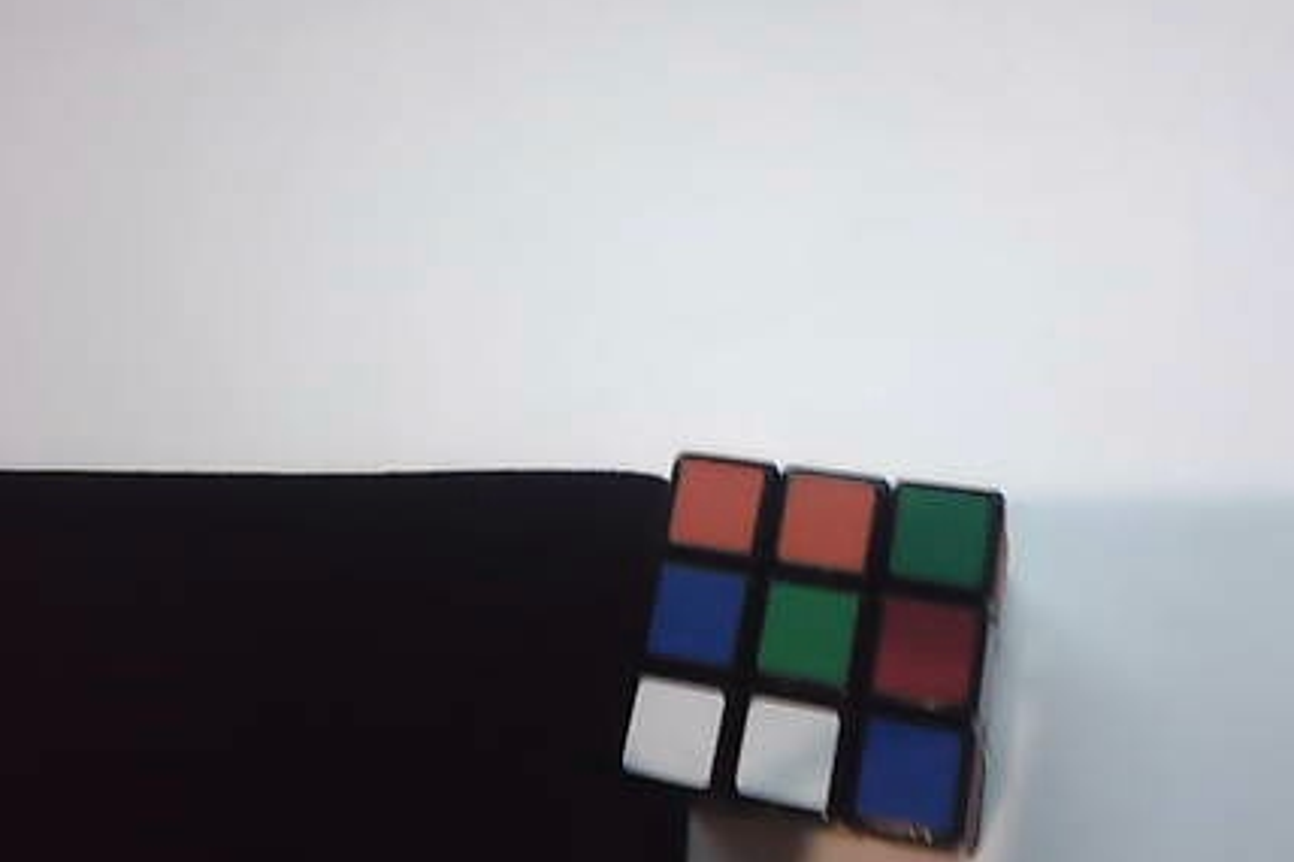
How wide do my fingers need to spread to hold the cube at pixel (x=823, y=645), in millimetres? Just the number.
56
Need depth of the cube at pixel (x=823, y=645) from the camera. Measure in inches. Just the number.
9.0
